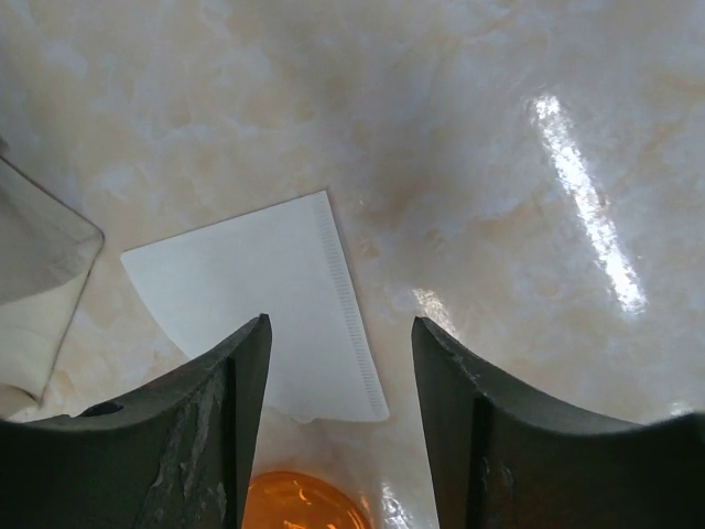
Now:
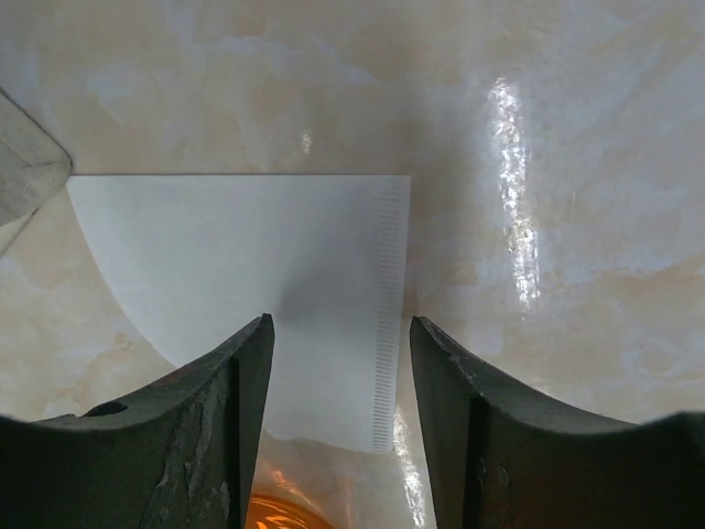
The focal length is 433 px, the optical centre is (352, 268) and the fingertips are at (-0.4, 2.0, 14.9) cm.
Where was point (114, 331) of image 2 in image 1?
[151, 351]
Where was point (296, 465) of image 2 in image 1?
[305, 441]
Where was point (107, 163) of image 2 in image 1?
[125, 232]
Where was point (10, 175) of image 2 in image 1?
[68, 251]
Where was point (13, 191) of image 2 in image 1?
[71, 260]
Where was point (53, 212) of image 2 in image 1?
[99, 271]
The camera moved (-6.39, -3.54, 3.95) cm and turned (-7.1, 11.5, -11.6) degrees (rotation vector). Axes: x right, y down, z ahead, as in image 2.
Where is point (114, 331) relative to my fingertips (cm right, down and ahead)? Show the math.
Same point in image 1: (151, 351)
Lens distortion: small
With the camera's turn undone = (151, 351) rotated by (7.1, -11.5, 11.6) degrees = (27, 247)
Disparity in x = 27 - 114 = -87 px
Pixels from centre = 27 - 352 = -325 px
Depth = (focal length × move right - pixels from centre × move ahead) / disparity = (433 × (-6.39) - (-325) × 3.95) / (-87) = (-2766.87 - (-1283.75)) / (-87) = -1483.12 / (-87) = 17.0 cm
Right of the camera = (x - centre x) × depth / focal length = (114 - 352) × 17.0 / 433 = -9.3 cm
Down from the camera = (y - centre y) × depth / focal length = (331 - 268) × 17.0 / 433 = 2.5 cm
Offset = (right, down, depth) - fingertips = (-9.3, 2.5, 17.0) - (-0.4, 2.0, 14.9) = (-8.9, 0.5, 2.1) cm
If I closed now, would that point be between the fingertips? no
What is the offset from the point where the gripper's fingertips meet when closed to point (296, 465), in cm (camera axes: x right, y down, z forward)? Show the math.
Same point in image 1: (305, 441)
Lens distortion: small
With the camera's turn undone = (305, 441) rotated by (7.1, -11.5, 11.6) degrees = (189, 367)
Disparity in x = 189 - 296 = -107 px
Pixels from centre = 189 - 352 = -163 px
Depth = (focal length × move right - pixels from centre × move ahead) / disparity = (433 × (-6.39) - (-163) × 3.95) / (-107) = (-2766.87 - (-643.85)) / (-107) = -2123.02 / (-107) = 19.8 cm
Right of the camera = (x - centre x) × depth / focal length = (296 - 352) × 19.8 / 433 = -2.6 cm
Down from the camera = (y - centre y) × depth / focal length = (465 - 268) × 19.8 / 433 = 9.0 cm
Offset = (right, down, depth) - fingertips = (-2.6, 9.0, 19.8) - (-0.4, 2.0, 14.9) = (-2.2, 7.0, 4.9) cm
If I closed now, would that point be between the fingertips? no
